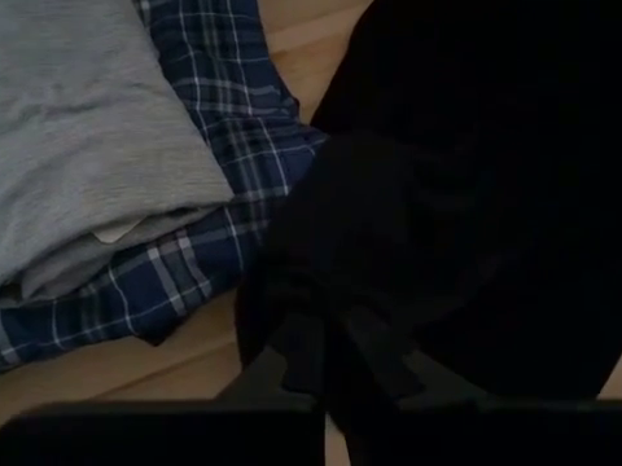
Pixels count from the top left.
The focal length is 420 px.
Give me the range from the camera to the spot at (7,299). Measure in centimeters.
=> around 21.0 cm
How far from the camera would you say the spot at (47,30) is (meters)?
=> around 0.230 m
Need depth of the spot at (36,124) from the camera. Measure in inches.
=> around 8.4 in
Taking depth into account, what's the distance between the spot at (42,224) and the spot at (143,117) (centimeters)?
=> around 7.8 cm
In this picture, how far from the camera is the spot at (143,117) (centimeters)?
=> around 22.9 cm
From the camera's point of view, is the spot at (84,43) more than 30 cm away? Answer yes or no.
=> no
